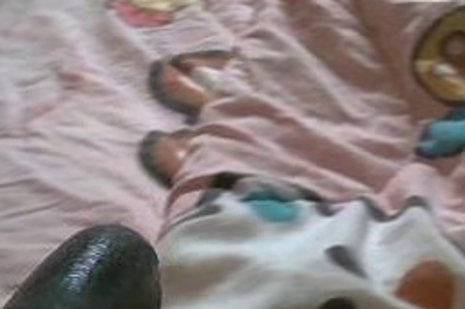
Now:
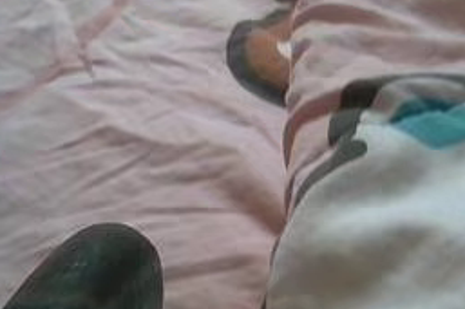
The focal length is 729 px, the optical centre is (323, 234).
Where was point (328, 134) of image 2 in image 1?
[197, 200]
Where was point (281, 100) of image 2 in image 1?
[170, 184]
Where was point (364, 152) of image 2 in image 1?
[218, 212]
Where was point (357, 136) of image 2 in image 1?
[216, 203]
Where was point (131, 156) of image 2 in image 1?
[47, 201]
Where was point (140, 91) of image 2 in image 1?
[64, 160]
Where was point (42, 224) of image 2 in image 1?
out of view
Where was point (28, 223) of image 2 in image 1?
out of view
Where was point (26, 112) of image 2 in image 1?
out of view
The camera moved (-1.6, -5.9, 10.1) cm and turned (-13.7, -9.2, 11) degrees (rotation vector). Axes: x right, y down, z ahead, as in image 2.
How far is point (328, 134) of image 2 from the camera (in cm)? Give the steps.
Same point in image 1: (197, 200)
Lens distortion: small
With the camera's turn undone = (197, 200) rotated by (13.7, 9.2, -11) degrees = (291, 37)
Parallax in y = 37 - 134 = -97 px
Pixels from centre = 37 - 234 = -197 px
Depth = (focal length * move down - pixels from centre * move ahead) / parallax = (729 * (-5.9) - (-197) * 10.1) / (-97) = (-4301.1 - (-1989.7)) / (-97) = -2311.4 / (-97) = 23.8 cm
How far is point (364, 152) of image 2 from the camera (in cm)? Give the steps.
Same point in image 1: (218, 212)
Lens distortion: small
With the camera's turn undone = (218, 212) rotated by (13.7, 9.2, -11) degrees = (315, 45)
Parallax in y = 45 - 152 = -107 px
Pixels from centre = 45 - 234 = -189 px
Depth = (focal length * move down - pixels from centre * move ahead) / parallax = (729 * (-5.9) - (-189) * 10.1) / (-107) = (-4301.1 - (-1908.9)) / (-107) = -2392.2 / (-107) = 22.4 cm
